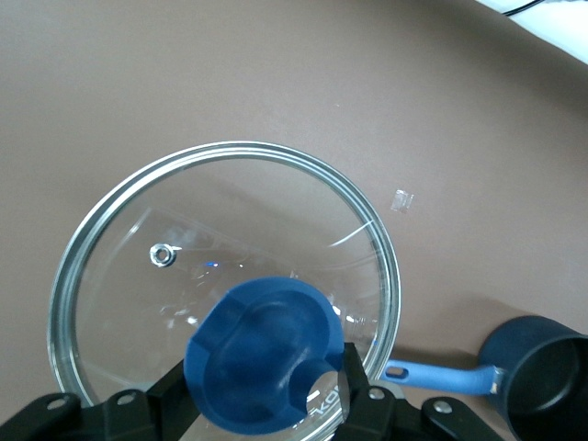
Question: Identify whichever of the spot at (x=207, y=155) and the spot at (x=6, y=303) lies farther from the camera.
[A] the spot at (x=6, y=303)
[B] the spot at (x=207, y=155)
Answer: [A] the spot at (x=6, y=303)

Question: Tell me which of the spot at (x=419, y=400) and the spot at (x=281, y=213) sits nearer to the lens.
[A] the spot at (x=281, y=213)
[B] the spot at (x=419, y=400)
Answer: [A] the spot at (x=281, y=213)

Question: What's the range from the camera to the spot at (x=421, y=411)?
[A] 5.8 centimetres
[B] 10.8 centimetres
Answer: [B] 10.8 centimetres

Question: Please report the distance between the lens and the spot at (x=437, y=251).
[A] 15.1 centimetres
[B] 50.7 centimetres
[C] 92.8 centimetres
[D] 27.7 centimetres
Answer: [B] 50.7 centimetres

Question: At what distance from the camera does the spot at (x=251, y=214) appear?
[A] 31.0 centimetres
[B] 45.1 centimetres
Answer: [B] 45.1 centimetres

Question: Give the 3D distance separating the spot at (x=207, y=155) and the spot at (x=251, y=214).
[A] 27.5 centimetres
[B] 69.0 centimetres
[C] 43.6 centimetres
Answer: [A] 27.5 centimetres

